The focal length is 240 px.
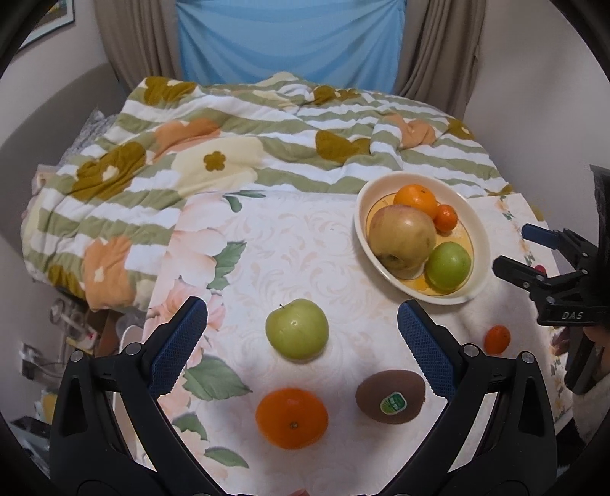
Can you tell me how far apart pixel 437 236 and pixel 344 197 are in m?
0.145

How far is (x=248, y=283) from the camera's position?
0.248 m

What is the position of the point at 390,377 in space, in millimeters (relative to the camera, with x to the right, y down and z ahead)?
(74, 122, 162)

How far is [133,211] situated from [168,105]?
1.567 ft

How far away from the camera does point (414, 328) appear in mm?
90

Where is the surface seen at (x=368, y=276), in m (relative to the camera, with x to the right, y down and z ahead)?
(0.073, 0.048, 0.255)

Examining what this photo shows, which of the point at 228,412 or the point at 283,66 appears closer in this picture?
the point at 228,412

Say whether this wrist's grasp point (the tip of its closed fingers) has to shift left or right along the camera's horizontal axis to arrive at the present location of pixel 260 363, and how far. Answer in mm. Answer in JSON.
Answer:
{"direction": "left", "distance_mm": 41}

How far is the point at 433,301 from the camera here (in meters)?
0.200

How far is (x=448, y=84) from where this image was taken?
1.005 m

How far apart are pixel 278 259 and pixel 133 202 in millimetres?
595

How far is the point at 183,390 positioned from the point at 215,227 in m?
0.202

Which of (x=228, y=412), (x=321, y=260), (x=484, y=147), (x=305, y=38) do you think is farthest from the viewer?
(x=305, y=38)

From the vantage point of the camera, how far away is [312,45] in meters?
1.038

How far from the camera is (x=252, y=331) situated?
21.7 cm

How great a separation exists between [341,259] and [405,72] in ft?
4.435

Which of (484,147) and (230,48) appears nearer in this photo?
(484,147)

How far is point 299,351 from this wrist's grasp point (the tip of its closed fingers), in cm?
7.7

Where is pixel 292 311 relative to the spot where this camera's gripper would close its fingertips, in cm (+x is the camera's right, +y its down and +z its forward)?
(-0.9, 2.9, 5.3)

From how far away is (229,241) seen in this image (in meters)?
0.279

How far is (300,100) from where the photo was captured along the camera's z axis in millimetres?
902

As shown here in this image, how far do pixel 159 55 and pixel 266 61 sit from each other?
65.2cm

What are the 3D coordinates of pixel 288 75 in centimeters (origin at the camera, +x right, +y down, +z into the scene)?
(-7.7, -82.2, 103.1)

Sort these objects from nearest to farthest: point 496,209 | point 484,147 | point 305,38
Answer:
point 496,209 → point 484,147 → point 305,38

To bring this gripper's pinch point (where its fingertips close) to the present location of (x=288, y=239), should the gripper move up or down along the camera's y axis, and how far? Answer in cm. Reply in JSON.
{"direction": "up", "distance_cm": 2.7}

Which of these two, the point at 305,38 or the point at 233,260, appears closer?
the point at 233,260

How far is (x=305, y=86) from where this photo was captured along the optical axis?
0.949 m
